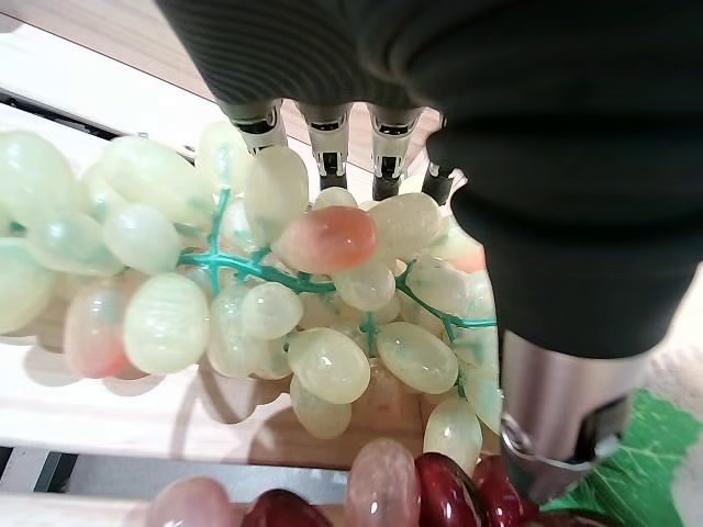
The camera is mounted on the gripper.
From the viewpoint of this photo, the spot at pixel column 7, row 254 is 11 cm away.
From the viewpoint of this photo, the spot at pixel column 478, row 83 is 5 cm away.
From the viewpoint of this photo, the spot at pixel column 510, row 242 is 6 cm away.
From the viewpoint of this photo, the spot at pixel column 177, row 446 is 12 cm away.
From the viewpoint of this photo, the spot at pixel column 327, row 378 is 12 cm away.
From the viewpoint of this photo, the spot at pixel column 613, row 471 is 8 cm away.
